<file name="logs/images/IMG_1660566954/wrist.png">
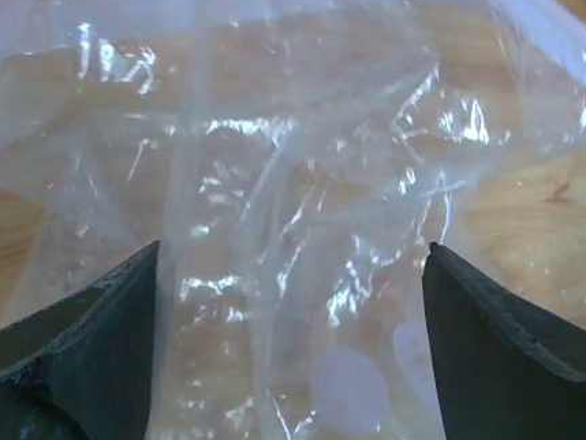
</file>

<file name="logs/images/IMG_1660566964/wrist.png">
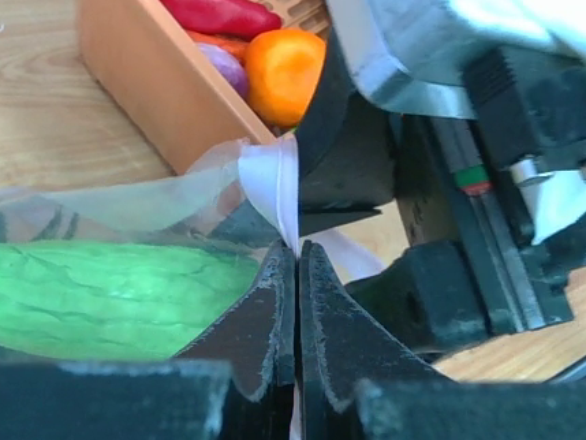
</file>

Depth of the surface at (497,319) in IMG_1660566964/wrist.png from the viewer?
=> About 13.2 cm.
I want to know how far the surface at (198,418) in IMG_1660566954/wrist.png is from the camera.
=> 22.4 cm from the camera.
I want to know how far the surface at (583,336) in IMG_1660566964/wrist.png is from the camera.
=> Estimated at 56.2 cm.
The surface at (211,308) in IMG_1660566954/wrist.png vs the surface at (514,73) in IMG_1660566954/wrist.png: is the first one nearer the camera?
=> Yep
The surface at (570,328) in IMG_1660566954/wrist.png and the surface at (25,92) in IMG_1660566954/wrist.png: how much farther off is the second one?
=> The gap is 8.7 cm.
